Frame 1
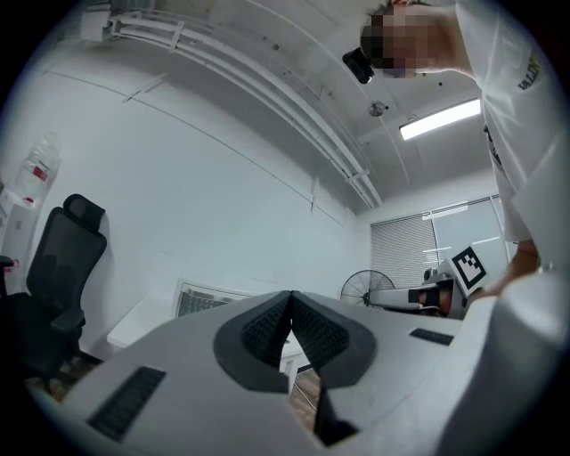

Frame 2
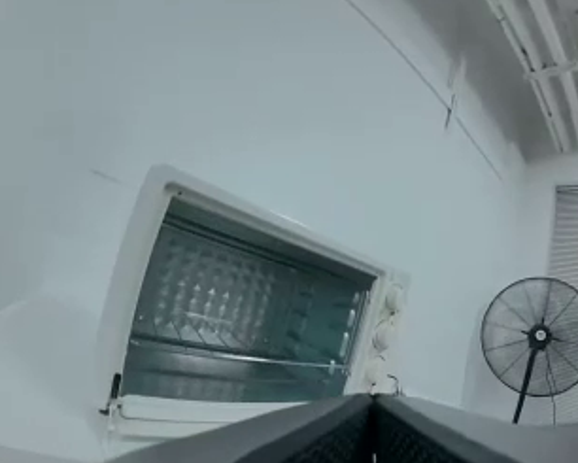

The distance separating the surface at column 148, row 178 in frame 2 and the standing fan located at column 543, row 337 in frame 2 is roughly 2.05 metres.
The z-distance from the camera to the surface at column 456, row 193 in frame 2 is 1.37 metres.
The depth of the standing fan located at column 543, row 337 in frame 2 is 1.23 metres.
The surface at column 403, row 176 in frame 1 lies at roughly 2.11 metres from the camera.
